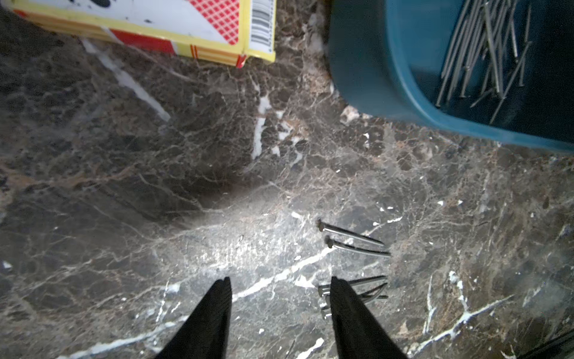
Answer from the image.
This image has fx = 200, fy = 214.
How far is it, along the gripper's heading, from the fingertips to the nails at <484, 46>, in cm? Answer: 14.3
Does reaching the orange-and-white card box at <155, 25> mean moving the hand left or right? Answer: left
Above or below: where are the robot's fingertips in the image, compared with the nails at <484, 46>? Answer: below
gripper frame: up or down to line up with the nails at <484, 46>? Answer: up
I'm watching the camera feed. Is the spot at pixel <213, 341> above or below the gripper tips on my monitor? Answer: below
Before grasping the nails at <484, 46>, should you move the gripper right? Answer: yes
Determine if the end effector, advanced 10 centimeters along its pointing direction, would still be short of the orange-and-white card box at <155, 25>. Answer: no
